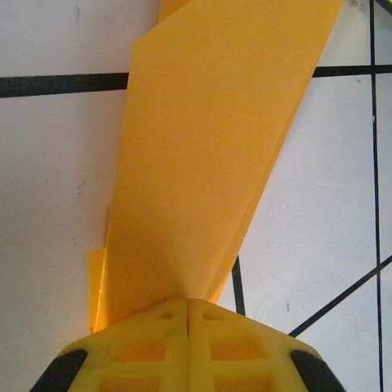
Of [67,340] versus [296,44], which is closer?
[67,340]

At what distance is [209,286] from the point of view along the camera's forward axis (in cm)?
9.9

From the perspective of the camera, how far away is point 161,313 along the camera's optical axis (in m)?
0.080

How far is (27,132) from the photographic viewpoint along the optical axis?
0.066 m

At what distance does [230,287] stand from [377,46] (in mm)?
132

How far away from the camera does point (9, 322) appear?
2.63 inches

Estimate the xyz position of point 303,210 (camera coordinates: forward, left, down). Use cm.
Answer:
(12.9, -4.2, 0.6)

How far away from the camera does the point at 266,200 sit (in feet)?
0.376

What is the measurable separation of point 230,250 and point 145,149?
0.142 feet

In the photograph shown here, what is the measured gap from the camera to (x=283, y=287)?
4.92 inches

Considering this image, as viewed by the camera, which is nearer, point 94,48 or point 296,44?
point 94,48

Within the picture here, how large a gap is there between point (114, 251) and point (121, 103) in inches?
1.43

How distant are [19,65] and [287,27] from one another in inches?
3.30

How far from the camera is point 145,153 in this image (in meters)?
0.081

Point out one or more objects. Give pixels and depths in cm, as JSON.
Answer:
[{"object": "orange paper", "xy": [212, 147], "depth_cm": 9.3}]

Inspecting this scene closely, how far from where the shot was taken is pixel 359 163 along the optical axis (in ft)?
0.501

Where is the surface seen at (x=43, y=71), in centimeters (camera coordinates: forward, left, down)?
(6.7, 3.3, -2.7)
